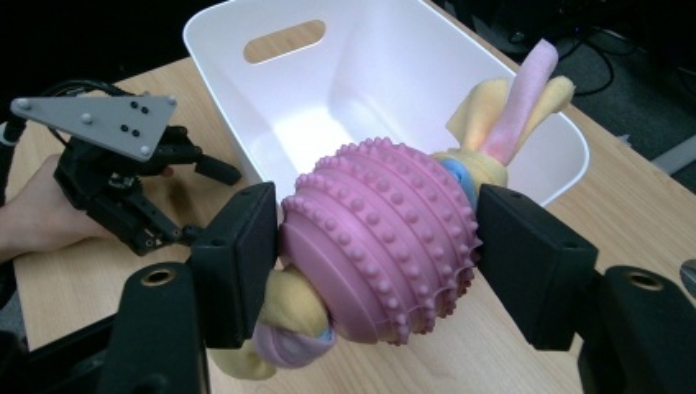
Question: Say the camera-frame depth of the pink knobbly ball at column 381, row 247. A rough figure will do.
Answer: 8cm.

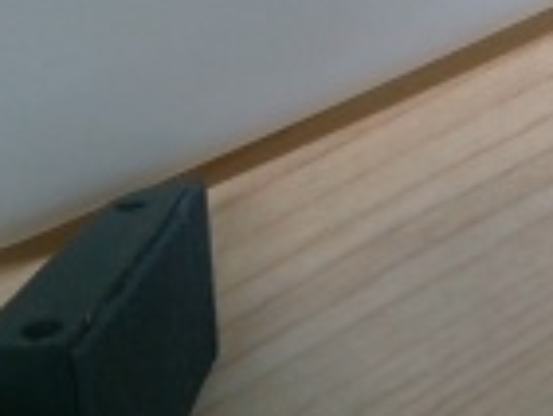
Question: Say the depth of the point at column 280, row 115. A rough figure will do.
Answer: 11cm.

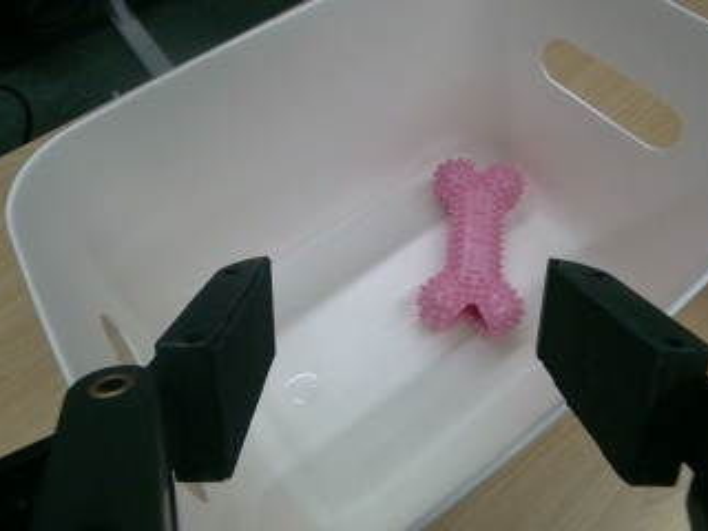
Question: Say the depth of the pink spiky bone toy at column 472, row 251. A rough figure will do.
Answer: 27cm.

